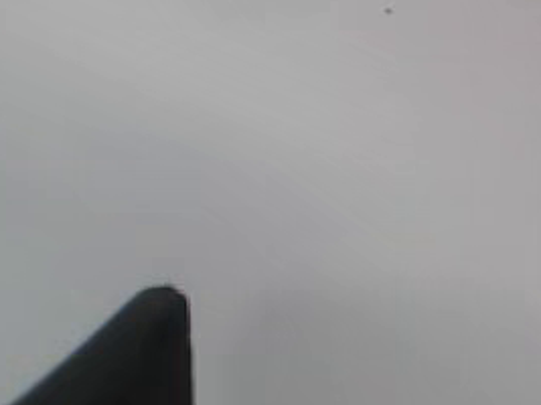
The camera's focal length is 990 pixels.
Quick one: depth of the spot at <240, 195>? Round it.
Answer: Around 26 cm
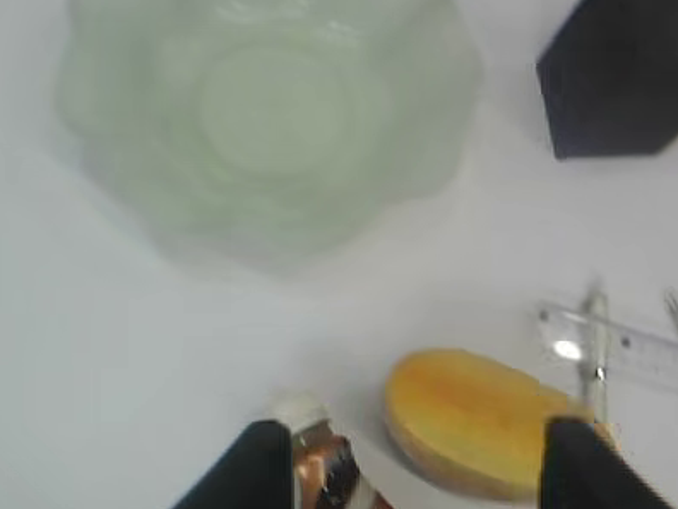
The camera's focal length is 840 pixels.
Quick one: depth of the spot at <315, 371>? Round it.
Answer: Around 43 cm
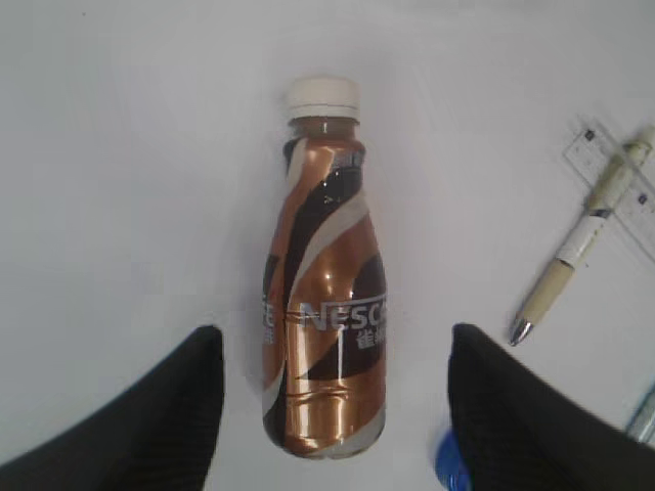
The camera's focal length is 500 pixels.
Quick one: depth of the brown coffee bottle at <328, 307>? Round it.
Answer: Around 21 cm
